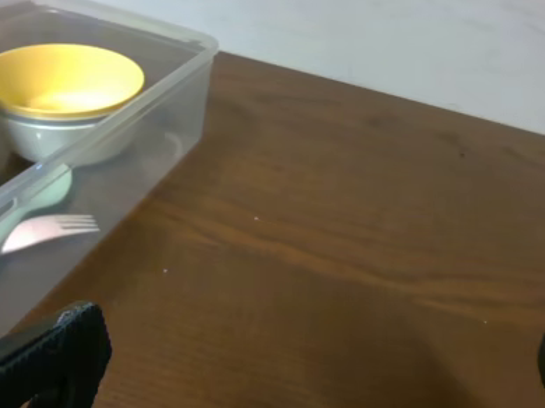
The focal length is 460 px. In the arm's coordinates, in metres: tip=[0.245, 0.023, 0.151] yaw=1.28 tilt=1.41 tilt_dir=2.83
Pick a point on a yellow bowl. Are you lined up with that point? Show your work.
Yellow bowl: pixel (52, 81)
Going straight down, the gripper lands: below the picture
Error right in the picture ≈ -0.219 m
Error up in the picture ≈ 0.307 m
Picture right, in the arm's axes = (cos(yaw), sin(yaw)) = (cos(1.28), sin(1.28)) = (0.287, 0.958)
Picture up, in the arm's axes = (-sin(yaw), cos(yaw)) = (-0.958, 0.287)
Move = error right · picture right + error up · picture up = -0.219 · (0.287, 0.958) + 0.307 · (-0.958, 0.287) = (-0.357, -0.122) m
Target = tip + move = (0.245, 0.023) + (-0.357, -0.122) = (-0.112, -0.099) m
Distance to move = √((-0.357)² + (-0.122)²) = 0.377 m
Lined up (within 0.02 m)? 0.377 ≥ 0.02, so no
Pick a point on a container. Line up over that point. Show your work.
Container: pixel (0, 25)
Going straight down, the gripper lands: below the picture
Error right in the picture ≈ -0.250 m
Error up in the picture ≈ 0.304 m
Picture right, in the arm's axes = (cos(yaw), sin(yaw)) = (cos(1.28), sin(1.28)) = (0.287, 0.958)
Picture up, in the arm's axes = (-sin(yaw), cos(yaw)) = (-0.958, 0.287)
Move = error right · picture right + error up · picture up = -0.250 · (0.287, 0.958) + 0.304 · (-0.958, 0.287) = (-0.363, -0.152) m
Target = tip + move = (0.245, 0.023) + (-0.363, -0.152) = (-0.118, -0.129) m
Distance to move = √((-0.363)² + (-0.152)²) = 0.394 m
Lined up before the move (within 0.02 m)? 0.394 ≥ 0.02, so no
